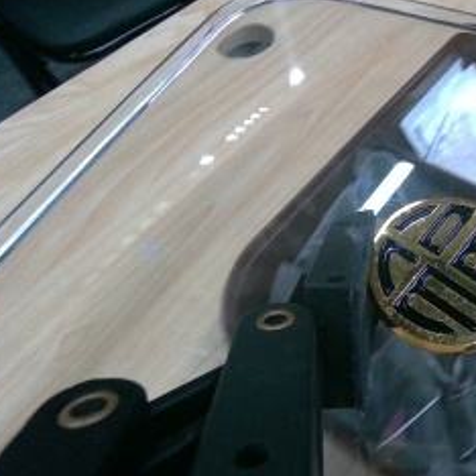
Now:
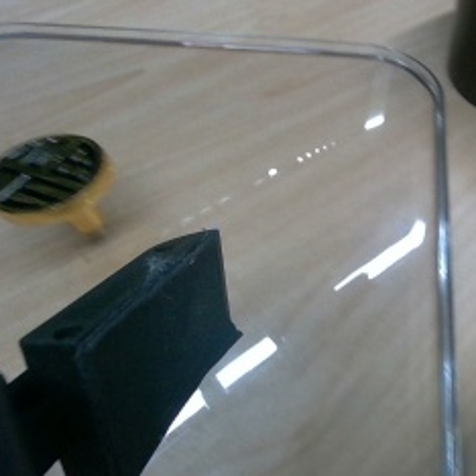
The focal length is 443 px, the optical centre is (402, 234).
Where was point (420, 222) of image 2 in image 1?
out of view
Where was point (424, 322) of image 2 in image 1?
out of view
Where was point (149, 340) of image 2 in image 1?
on the gripper
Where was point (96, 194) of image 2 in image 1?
out of view
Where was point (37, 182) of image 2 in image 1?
out of view
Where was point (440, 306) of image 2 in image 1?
out of view
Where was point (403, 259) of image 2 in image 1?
out of view
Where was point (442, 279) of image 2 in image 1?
out of view
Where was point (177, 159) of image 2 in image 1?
out of view
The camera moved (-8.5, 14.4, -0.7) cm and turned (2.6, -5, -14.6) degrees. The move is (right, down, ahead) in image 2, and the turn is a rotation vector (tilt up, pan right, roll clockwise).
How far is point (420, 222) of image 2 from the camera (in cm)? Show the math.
Match in image 1: out of view, so can't triangulate
Depth by eye ≈ 16.9 cm
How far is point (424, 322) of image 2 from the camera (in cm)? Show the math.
Match in image 1: out of view, so can't triangulate
Depth by eye ≈ 14.6 cm
